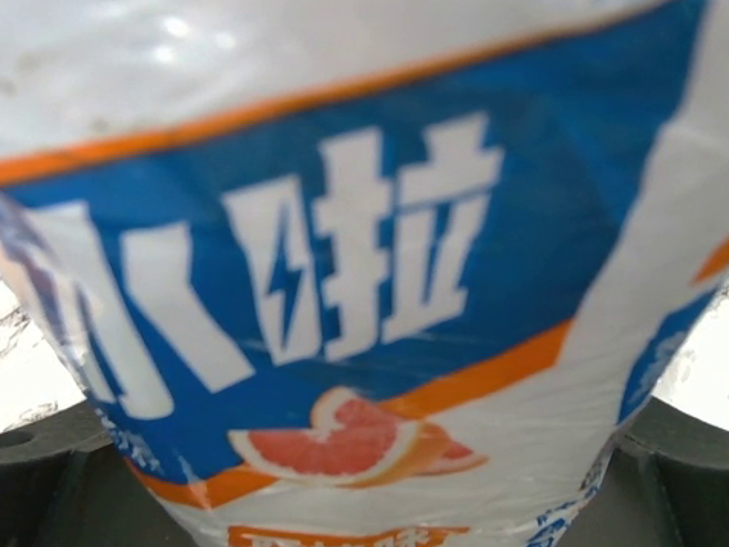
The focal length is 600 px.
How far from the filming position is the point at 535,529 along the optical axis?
78 millimetres

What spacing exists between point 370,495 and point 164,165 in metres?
0.043

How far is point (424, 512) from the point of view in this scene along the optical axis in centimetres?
7.1

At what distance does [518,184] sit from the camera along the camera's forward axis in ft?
0.148

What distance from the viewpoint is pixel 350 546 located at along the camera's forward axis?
0.076 meters

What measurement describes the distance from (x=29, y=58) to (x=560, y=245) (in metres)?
0.043

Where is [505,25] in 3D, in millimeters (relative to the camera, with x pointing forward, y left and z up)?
(41, -10, 18)

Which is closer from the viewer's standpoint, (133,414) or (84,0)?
(84,0)

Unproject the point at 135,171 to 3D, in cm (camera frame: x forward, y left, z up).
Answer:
(4.6, 1.7, 0.8)

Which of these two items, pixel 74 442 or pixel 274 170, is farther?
pixel 74 442

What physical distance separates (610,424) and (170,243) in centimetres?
4.9

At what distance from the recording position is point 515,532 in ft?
0.252

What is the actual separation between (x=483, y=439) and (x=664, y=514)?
0.022m

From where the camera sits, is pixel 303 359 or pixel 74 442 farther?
pixel 74 442

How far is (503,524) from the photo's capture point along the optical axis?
0.075m

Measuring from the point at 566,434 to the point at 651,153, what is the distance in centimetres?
3.3

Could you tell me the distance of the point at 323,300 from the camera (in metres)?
0.051

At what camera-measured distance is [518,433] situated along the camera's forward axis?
0.062 metres

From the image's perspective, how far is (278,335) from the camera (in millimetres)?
53

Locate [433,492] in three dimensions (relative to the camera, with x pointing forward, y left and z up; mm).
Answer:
(68, -8, -25)

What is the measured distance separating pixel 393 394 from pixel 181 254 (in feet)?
0.077
